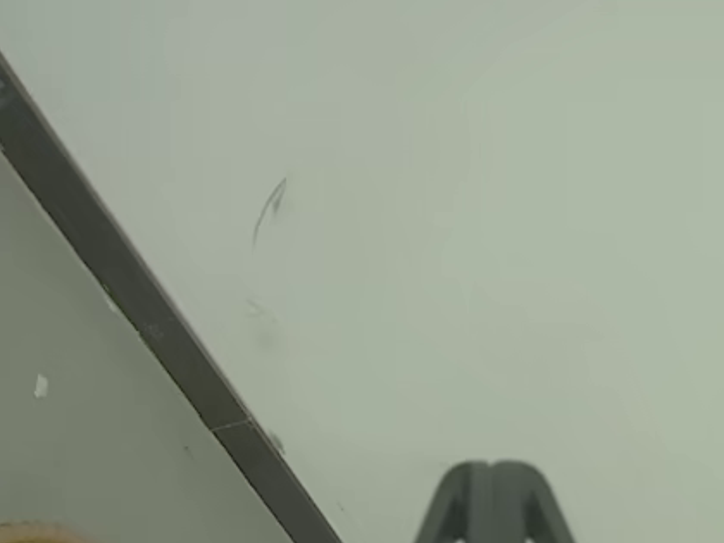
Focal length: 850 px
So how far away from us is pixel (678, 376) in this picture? 0.596 meters
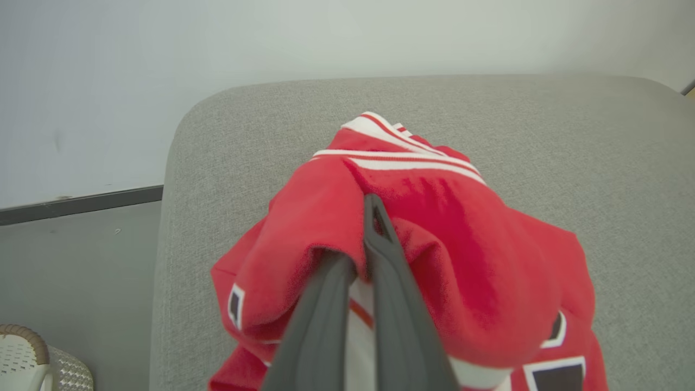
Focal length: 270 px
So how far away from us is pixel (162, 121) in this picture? 0.441 meters
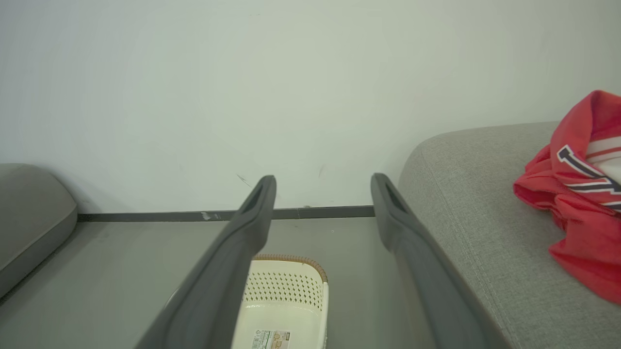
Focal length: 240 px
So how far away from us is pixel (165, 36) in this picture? 0.542 meters
